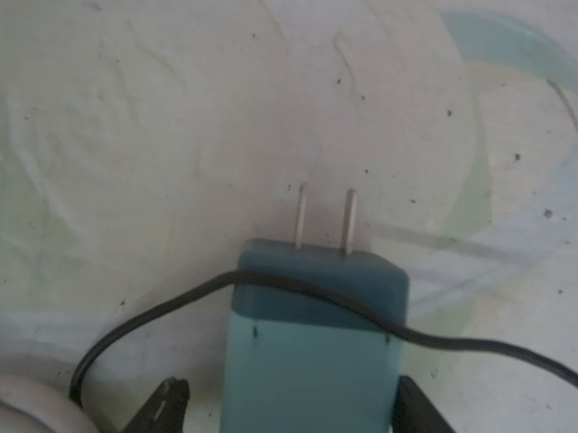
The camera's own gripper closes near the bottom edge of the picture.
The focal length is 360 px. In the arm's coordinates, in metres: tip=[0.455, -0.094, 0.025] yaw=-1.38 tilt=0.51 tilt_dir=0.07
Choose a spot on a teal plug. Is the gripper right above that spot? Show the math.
Teal plug: pixel (310, 375)
Spot straight below the gripper: (285, 403)
Error right in the picture ≈ 0.005 m
Error up in the picture ≈ 0.013 m
Picture right, in the arm's axes = (cos(yaw), sin(yaw)) = (cos(-1.38), sin(-1.38)) = (0.190, -0.982)
Picture up, in the arm's axes = (-sin(yaw), cos(yaw)) = (0.982, 0.190)
Move = error right × picture right + error up × picture up = 0.005 × (0.190, -0.982) + 0.013 × (0.982, 0.190) = (0.014, -0.002) m
Target = tip + move = (0.455, -0.094) + (0.014, -0.002) = (0.469, -0.096) m
Distance to move = √(0.014² + (-0.002)²) = 0.014 m
Lined up (within 0.02 m)? 0.014 < 0.02, so yes
